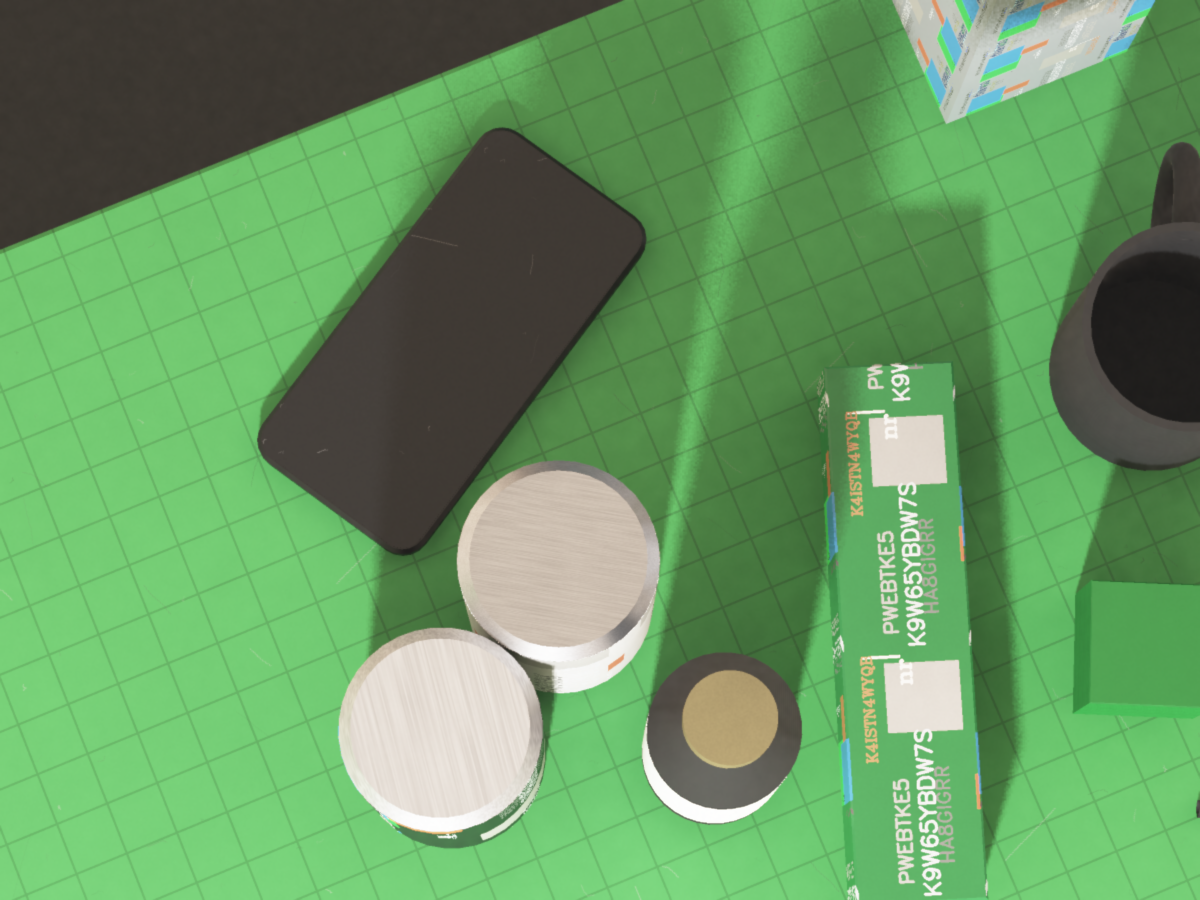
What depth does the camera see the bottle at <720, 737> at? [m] 1.15
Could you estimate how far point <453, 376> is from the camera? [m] 1.31
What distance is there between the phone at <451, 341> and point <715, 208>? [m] 0.11
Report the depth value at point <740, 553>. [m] 1.31
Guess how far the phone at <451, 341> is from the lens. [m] 1.31
